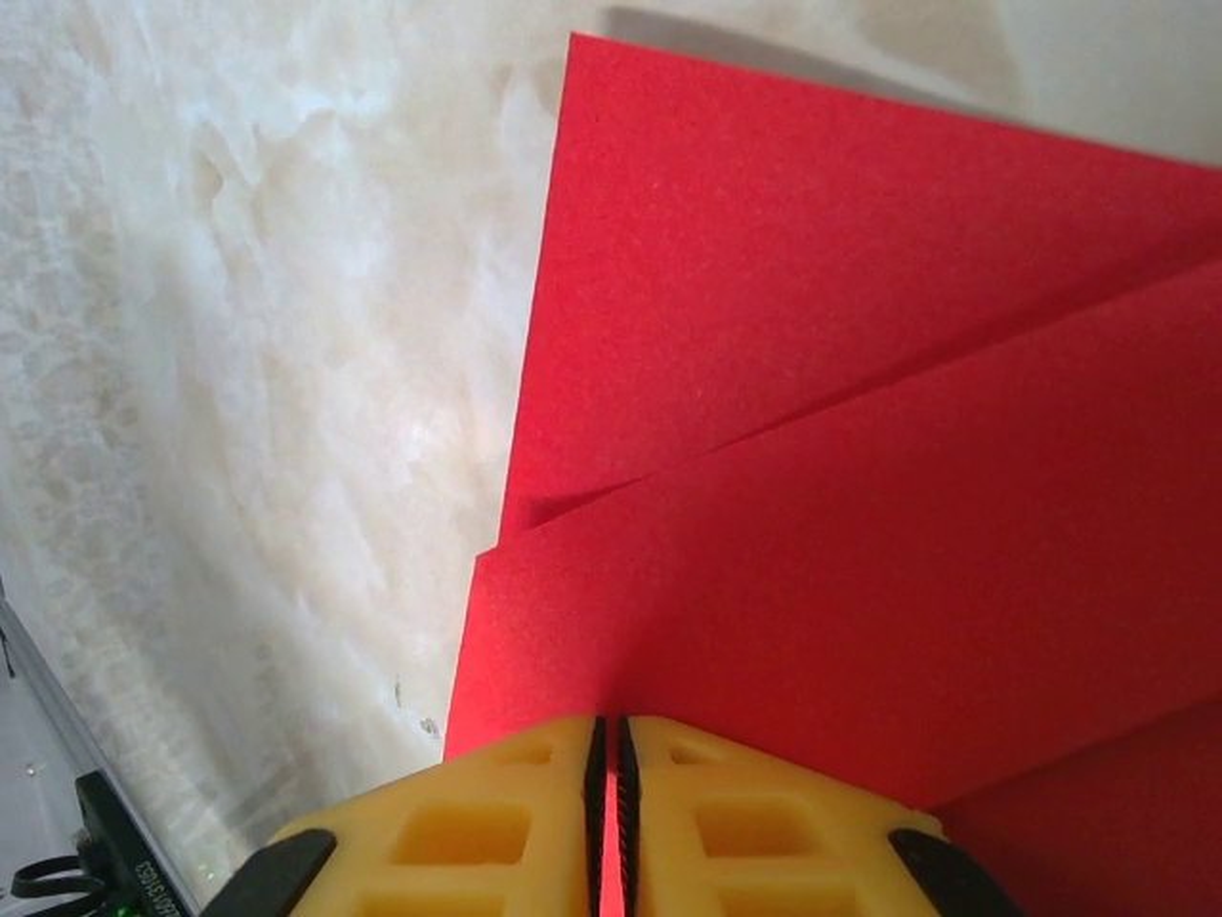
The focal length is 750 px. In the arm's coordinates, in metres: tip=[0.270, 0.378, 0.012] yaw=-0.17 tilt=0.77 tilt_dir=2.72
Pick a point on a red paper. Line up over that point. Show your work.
Red paper: at (770, 247)
Where the gripper would land: (627, 742)
Gap right in the image ~ 0.018 m
Gap up in the image ~ 0.060 m
Image right, in the arm's axes = (cos(yaw), sin(yaw)) = (cos(-0.17), sin(-0.17)) = (0.986, -0.169)
Image up, in the arm's axes = (-sin(yaw), cos(yaw)) = (0.169, 0.986)
Move = gap right * image right + gap up * image up = 0.018 * (0.986, -0.169) + 0.060 * (0.169, 0.986) = (0.028, 0.056) m
Target = tip + move = (0.270, 0.378) + (0.028, 0.056) = (0.298, 0.434) m
Distance to move = sqrt(0.028**2 + 0.056**2) = 0.063 m
Lined up already (within 0.02 m)? 0.063 >= 0.02, so no
